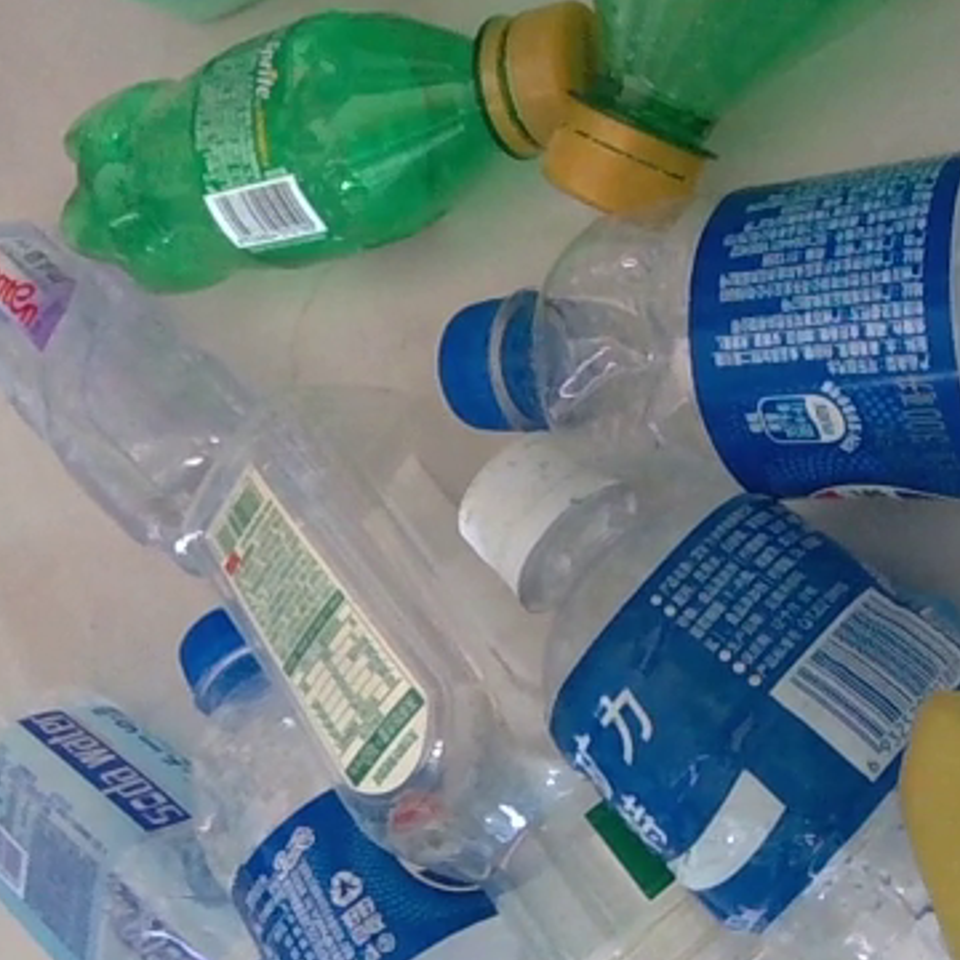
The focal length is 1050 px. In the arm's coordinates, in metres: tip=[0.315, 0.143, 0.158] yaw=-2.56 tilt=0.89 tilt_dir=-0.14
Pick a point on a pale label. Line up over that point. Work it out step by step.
Pale label: at (286, 590)
Spot straight below the gripper: (797, 616)
Gap right in the image ≈ -0.111 m
Gap up in the image ≈ -0.007 m (measured parallel to the ground, though from here the point appears above the landing spot)
Image right, in the arm's axes = (cos(yaw), sin(yaw)) = (cos(-2.56), sin(-2.56)) = (-0.836, -0.549)
Image up, in the arm's axes = (-sin(yaw), cos(yaw)) = (0.549, -0.836)
Move = gap right × image right + gap up × image up = -0.111 × (-0.836, -0.549) + (-0.007) × (0.549, -0.836) = (0.089, 0.067) m
Target = tip + move = (0.315, 0.143) + (0.089, 0.067) = (0.404, 0.210) m
Length of the move = √(0.089² + 0.067²) = 0.111 m
Already lined up (within 0.02 m)? 0.111 ≥ 0.02, so no
